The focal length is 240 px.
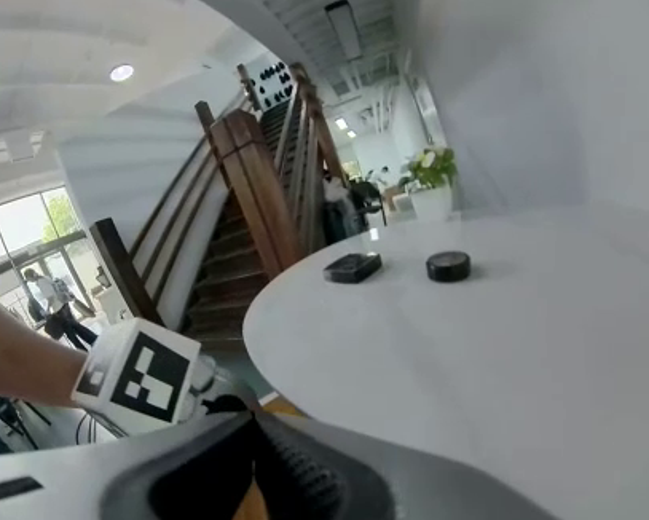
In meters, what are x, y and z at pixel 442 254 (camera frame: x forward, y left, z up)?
(0.290, -0.141, 0.009)

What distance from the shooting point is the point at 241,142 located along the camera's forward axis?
892 mm

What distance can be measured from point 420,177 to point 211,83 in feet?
14.585

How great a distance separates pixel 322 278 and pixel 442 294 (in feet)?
0.615

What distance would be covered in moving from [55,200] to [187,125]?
5.702 metres

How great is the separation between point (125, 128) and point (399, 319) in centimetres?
280.0

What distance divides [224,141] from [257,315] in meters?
0.866

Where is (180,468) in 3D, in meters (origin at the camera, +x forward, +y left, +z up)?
(0.046, 0.039, -0.061)

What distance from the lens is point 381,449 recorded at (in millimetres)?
67

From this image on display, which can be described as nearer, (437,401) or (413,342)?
(437,401)

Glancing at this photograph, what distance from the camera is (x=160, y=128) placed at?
2.150 m

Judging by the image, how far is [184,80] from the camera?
8.745 feet

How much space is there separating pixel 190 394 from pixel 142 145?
2748 mm

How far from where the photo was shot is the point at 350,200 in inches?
99.74

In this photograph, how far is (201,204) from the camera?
8.258ft

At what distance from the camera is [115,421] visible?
0.085 meters

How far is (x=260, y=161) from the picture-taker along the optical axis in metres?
0.928

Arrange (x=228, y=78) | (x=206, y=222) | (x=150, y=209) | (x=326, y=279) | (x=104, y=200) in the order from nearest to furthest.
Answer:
(x=326, y=279), (x=104, y=200), (x=150, y=209), (x=206, y=222), (x=228, y=78)

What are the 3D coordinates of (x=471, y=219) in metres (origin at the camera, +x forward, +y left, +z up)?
(0.457, -0.284, 0.082)

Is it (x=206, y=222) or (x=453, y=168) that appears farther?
(x=206, y=222)

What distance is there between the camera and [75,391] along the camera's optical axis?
98mm

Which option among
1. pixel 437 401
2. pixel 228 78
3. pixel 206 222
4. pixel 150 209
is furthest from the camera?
pixel 228 78

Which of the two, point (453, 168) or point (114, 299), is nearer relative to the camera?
point (453, 168)
